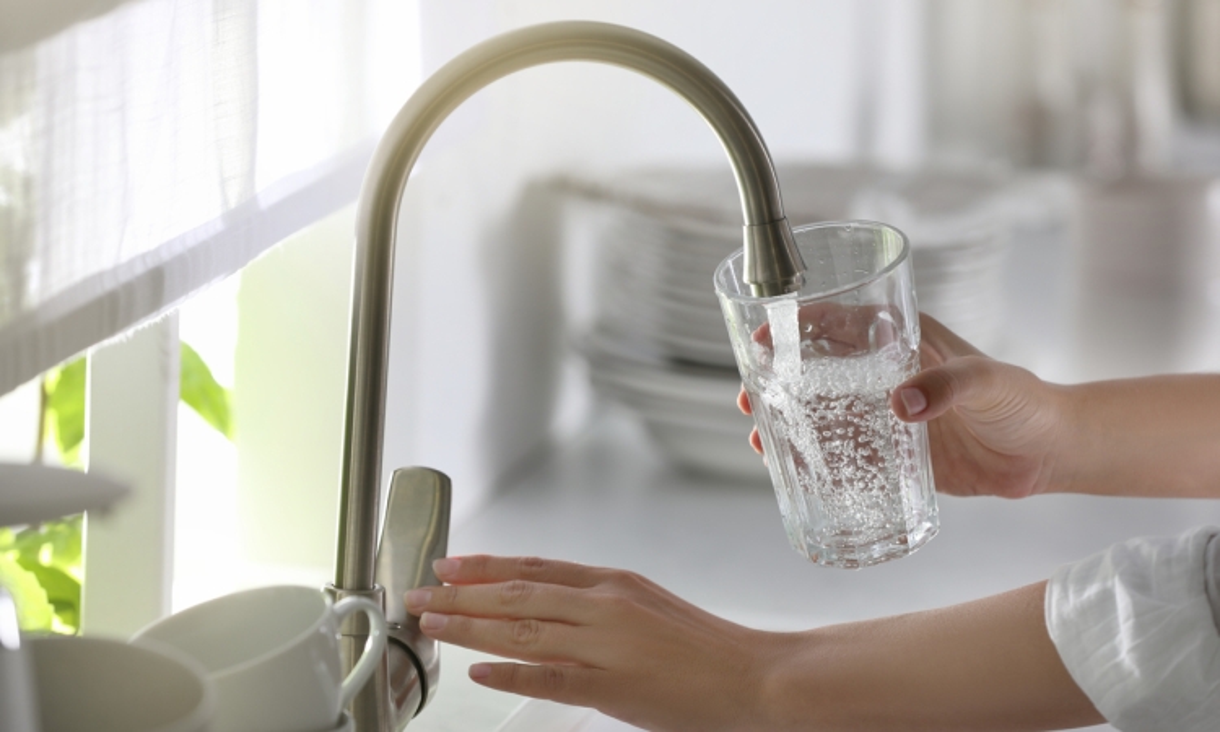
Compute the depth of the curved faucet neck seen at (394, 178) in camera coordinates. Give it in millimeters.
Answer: ~819 mm
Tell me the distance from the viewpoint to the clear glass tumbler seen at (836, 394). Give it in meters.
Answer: ~0.860 m
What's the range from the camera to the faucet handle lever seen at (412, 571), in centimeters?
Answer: ~90.9 cm
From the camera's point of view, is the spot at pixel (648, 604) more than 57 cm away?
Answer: Yes
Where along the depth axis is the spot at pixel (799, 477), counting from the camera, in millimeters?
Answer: ~884 mm
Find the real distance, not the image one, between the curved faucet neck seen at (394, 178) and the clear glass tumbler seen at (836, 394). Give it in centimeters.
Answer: ~20.0 cm
